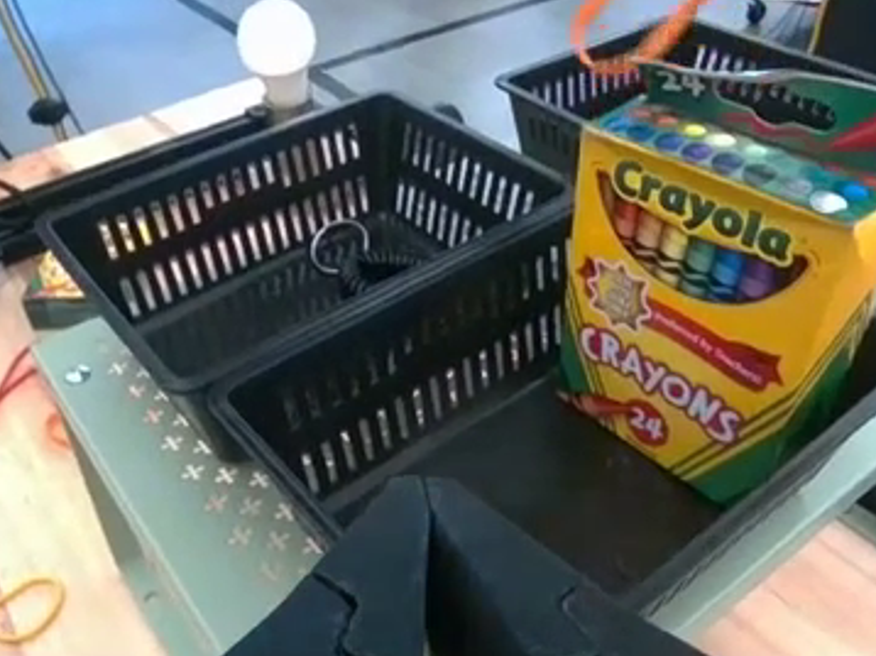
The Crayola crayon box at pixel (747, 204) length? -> 10.8 cm
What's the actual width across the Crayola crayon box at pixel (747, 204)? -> 7.5 cm
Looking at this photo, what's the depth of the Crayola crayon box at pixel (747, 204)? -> 17.7 cm
